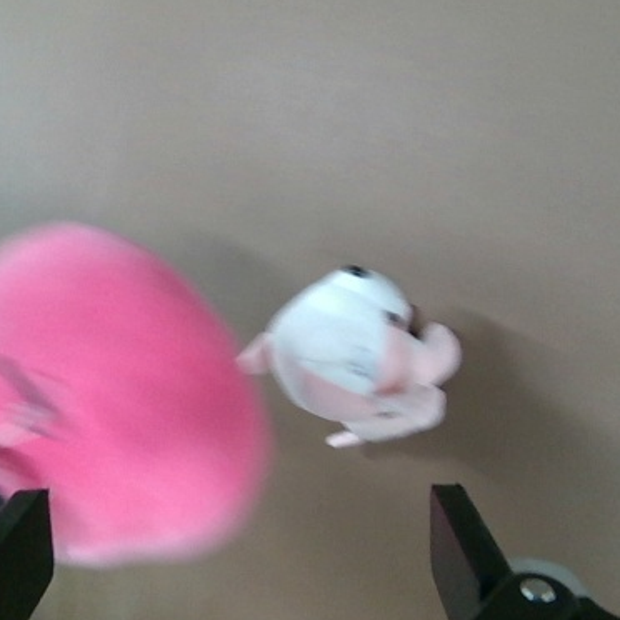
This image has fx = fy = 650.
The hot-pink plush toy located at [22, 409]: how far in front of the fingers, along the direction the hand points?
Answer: 192 mm
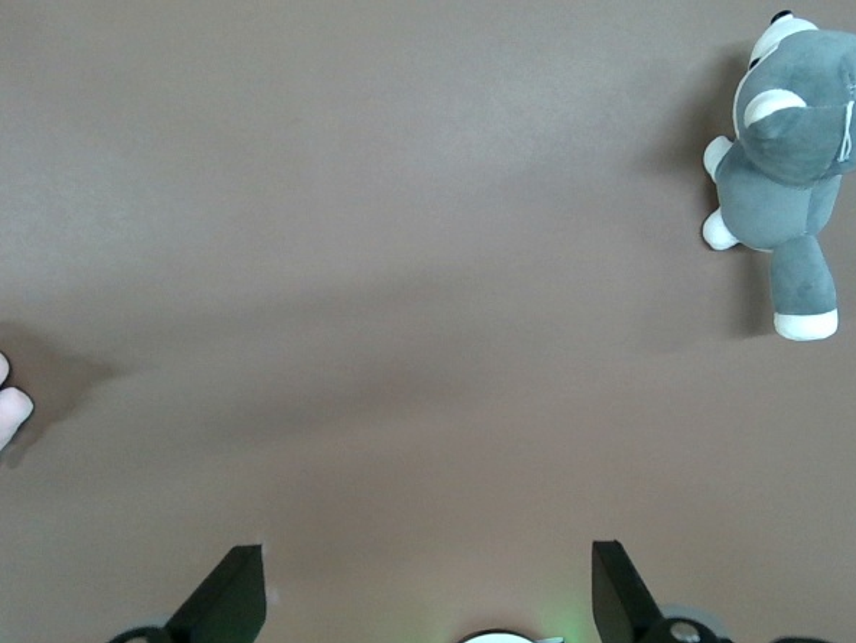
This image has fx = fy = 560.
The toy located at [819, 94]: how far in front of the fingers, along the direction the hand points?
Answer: 269 mm
